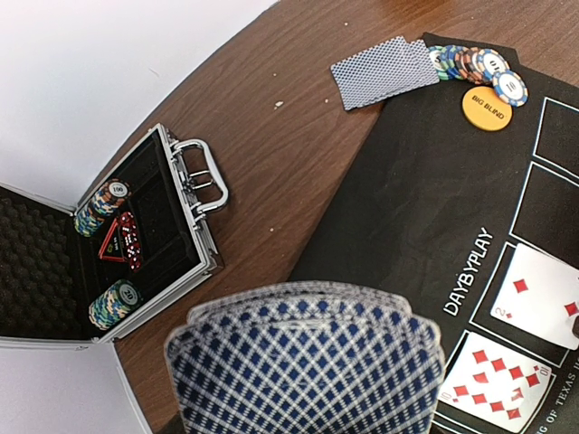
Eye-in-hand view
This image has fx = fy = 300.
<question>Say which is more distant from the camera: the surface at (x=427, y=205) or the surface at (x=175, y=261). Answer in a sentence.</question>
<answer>The surface at (x=175, y=261) is deeper.</answer>
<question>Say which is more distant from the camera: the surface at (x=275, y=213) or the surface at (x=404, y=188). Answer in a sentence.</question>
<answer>The surface at (x=275, y=213) is deeper.</answer>
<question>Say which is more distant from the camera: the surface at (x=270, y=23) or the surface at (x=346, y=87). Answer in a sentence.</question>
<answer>The surface at (x=270, y=23) is deeper.</answer>
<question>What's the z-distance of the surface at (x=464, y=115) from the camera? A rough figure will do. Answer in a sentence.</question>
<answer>I'd say 236 mm.</answer>
